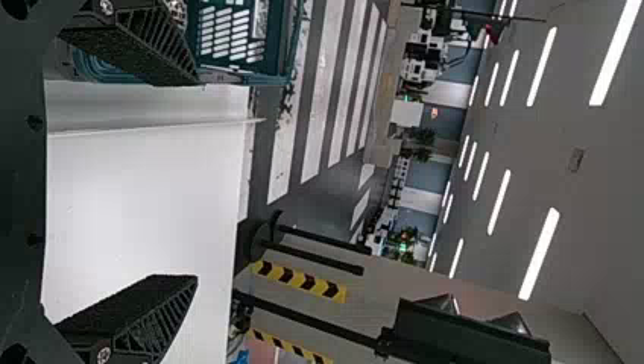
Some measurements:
> From this vantage point, how far off is the spot at x=468, y=20?
approx. 5.62 m
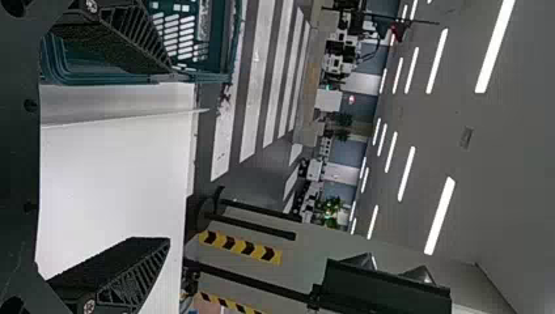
> From this vantage point, how far off is the spot at x=536, y=164?
approx. 2.34 m
